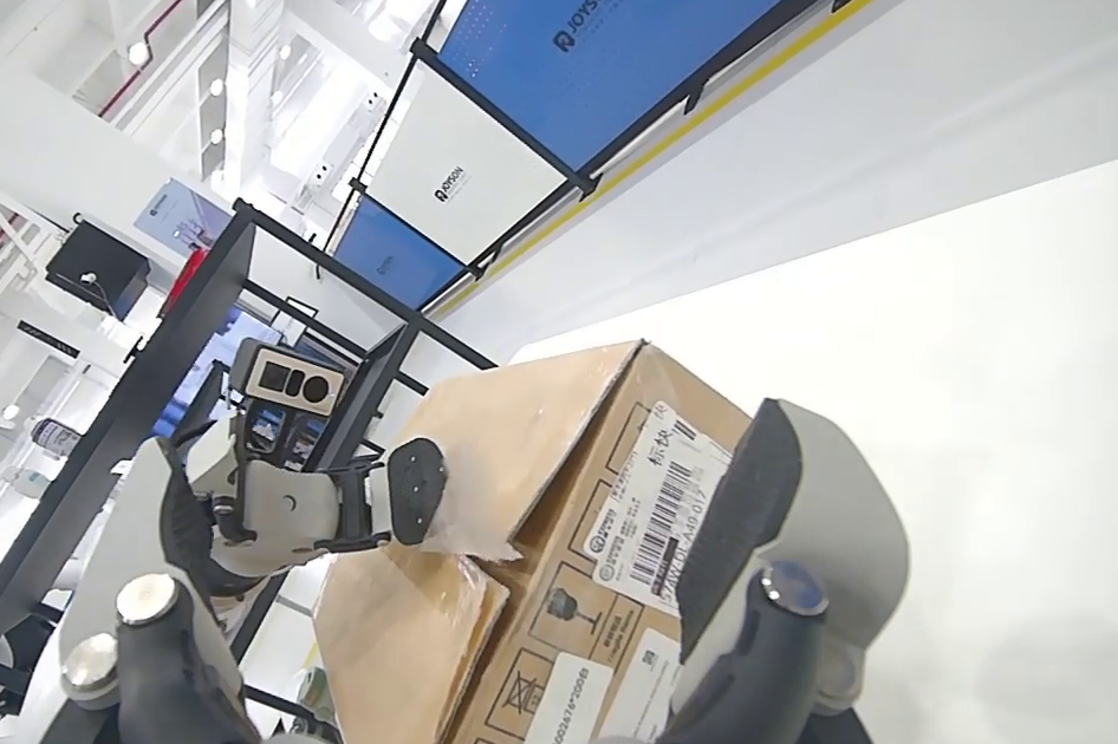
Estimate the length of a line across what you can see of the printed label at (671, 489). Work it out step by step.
Actual span ≈ 8.1 cm
Edges: (623, 594), (698, 431)
Apparent span = √((698 − 623)² + (594 − 431)²) = 179 px
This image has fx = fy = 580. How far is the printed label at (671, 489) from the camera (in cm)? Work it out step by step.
Distance from the camera = focal length × actual span ÷ apparent span = 580 × 8.1 ÷ 179 = 26.2 cm
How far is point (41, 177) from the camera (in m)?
3.253
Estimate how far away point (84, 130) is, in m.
3.335
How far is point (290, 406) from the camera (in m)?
0.365
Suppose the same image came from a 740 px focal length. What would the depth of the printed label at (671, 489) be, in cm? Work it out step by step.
Distance from the camera = focal length × actual span ÷ apparent span = 740 × 8.1 ÷ 179 = 33.5 cm
